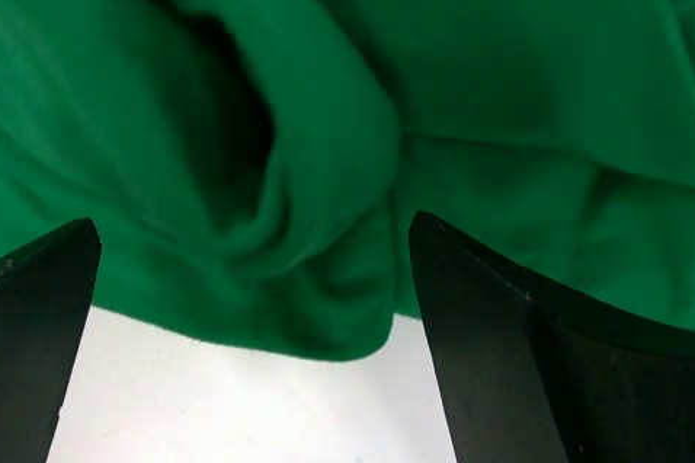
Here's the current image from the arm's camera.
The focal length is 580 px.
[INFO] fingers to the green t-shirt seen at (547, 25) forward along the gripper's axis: 3.5 cm
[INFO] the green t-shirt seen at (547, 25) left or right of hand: right
